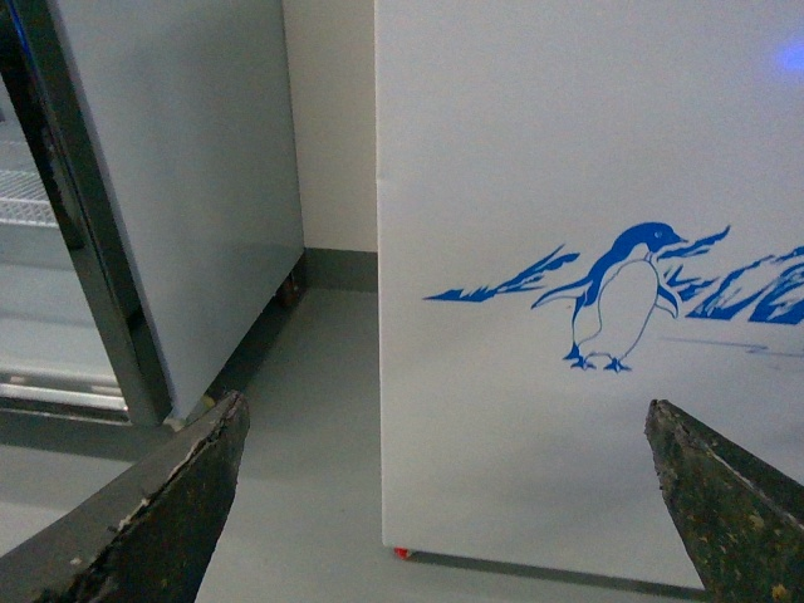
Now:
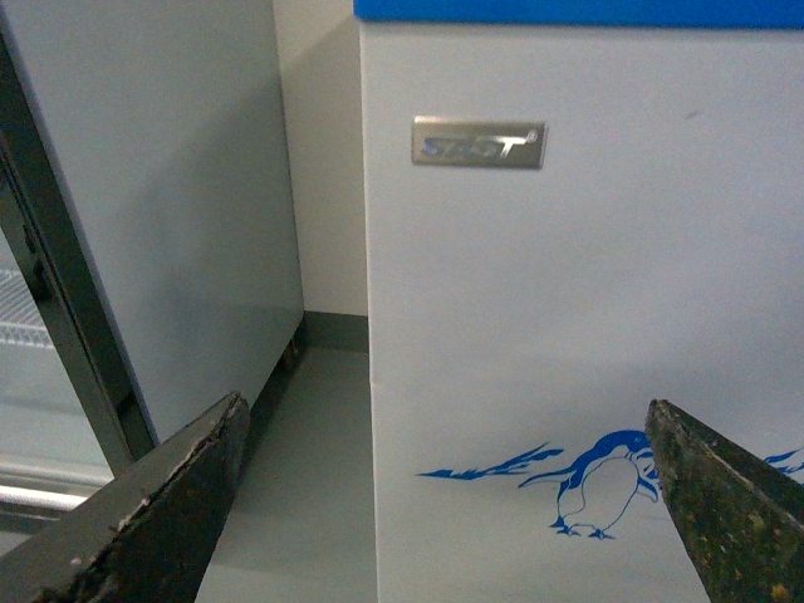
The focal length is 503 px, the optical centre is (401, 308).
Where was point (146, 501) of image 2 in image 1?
on the gripper
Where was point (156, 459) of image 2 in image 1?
on the gripper
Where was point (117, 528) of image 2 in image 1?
on the gripper
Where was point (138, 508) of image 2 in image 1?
on the gripper
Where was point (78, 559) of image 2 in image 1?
on the gripper
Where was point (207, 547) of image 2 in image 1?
on the gripper
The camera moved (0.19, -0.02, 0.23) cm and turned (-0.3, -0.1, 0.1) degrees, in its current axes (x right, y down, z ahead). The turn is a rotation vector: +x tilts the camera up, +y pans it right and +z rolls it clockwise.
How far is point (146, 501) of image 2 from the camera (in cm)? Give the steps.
Same point in image 1: it moves with the camera, so can't triangulate
Depth by eye ≈ 6.8 cm
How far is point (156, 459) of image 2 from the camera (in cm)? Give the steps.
Same point in image 1: it moves with the camera, so can't triangulate
Depth by eye ≈ 7.6 cm
